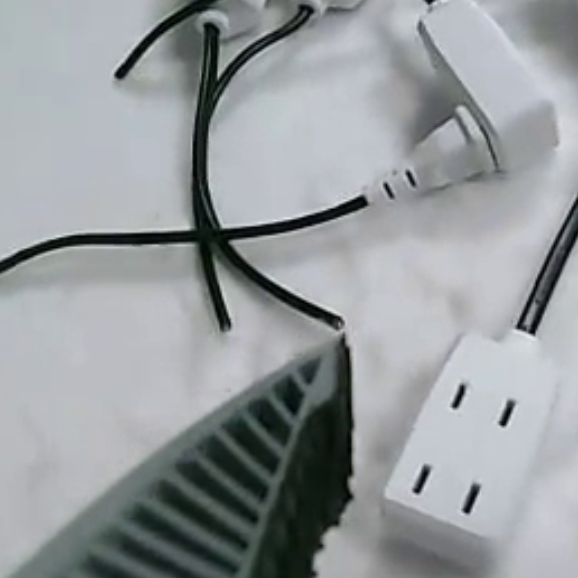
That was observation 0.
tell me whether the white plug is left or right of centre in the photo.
right
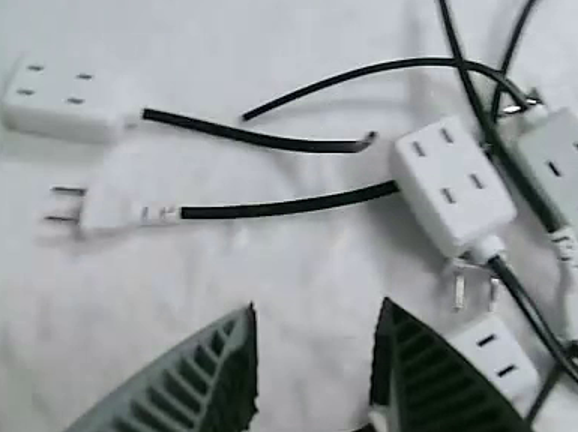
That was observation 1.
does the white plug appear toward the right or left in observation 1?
left
